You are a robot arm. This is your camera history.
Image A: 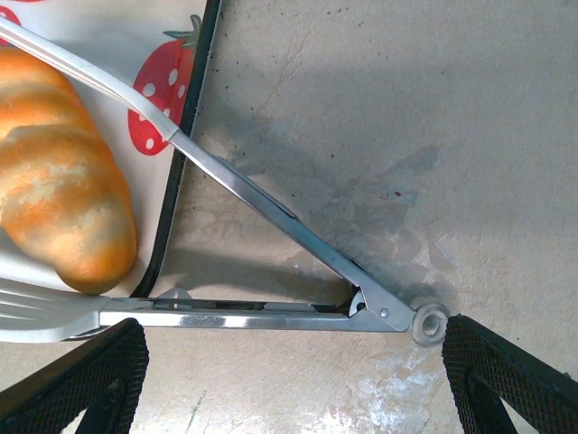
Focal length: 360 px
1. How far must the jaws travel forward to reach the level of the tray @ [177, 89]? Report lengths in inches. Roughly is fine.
Approximately 5 inches.
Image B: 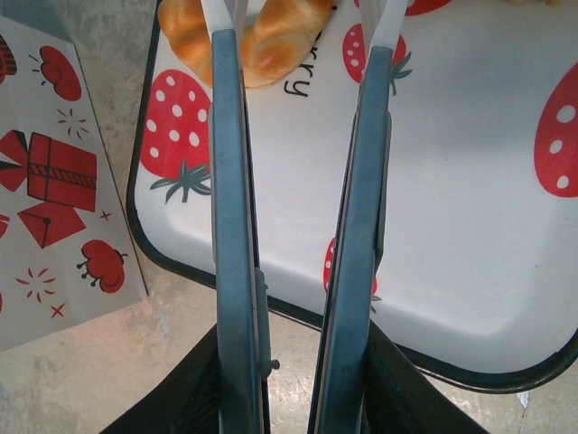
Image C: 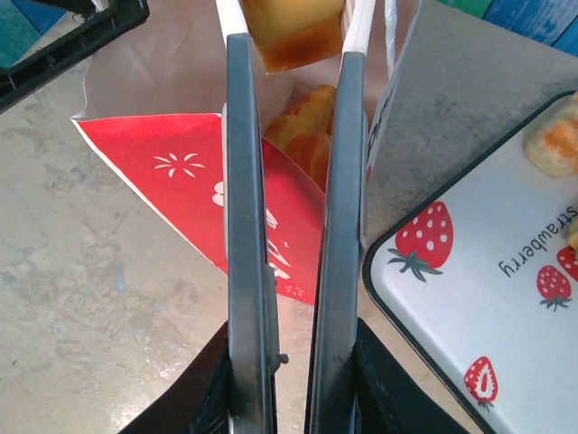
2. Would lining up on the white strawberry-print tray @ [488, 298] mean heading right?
Yes.
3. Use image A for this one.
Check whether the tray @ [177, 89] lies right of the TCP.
No.
